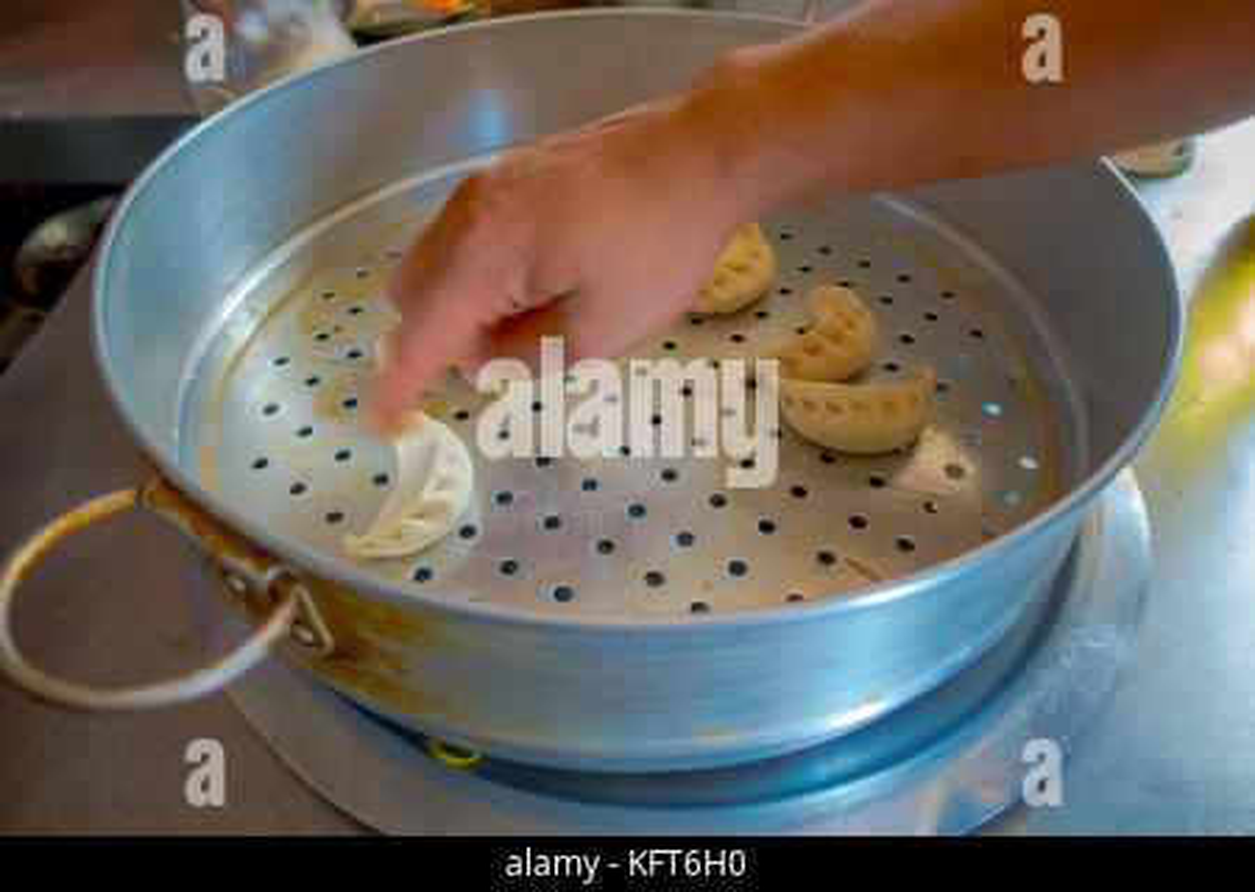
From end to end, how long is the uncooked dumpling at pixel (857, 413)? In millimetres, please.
The longest side of the uncooked dumpling at pixel (857, 413) is approximately 70 mm.
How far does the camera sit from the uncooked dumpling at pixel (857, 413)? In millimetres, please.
The camera is separated from the uncooked dumpling at pixel (857, 413) by 553 mm.
